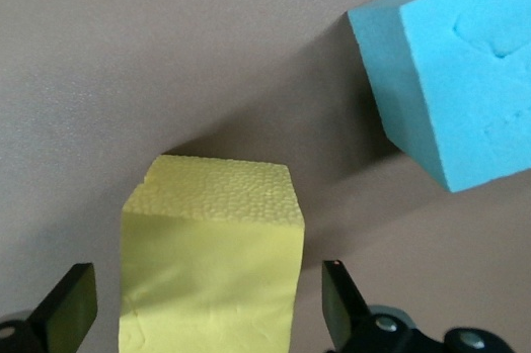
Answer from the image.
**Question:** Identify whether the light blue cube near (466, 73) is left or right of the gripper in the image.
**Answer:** right

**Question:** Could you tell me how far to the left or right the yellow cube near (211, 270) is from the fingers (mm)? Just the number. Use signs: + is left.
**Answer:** -3

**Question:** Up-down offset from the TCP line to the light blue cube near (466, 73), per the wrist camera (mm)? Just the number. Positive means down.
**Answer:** -80

